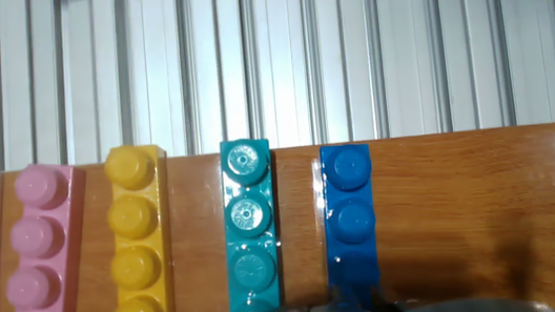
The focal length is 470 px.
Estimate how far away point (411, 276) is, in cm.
32.8
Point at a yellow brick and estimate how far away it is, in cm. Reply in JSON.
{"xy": [135, 247], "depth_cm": 29.6}
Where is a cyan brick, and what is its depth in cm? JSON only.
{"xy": [250, 231], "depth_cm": 27.6}
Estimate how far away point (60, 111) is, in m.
0.340
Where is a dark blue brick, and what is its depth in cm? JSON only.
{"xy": [348, 227], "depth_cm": 27.8}
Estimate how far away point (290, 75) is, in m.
0.342
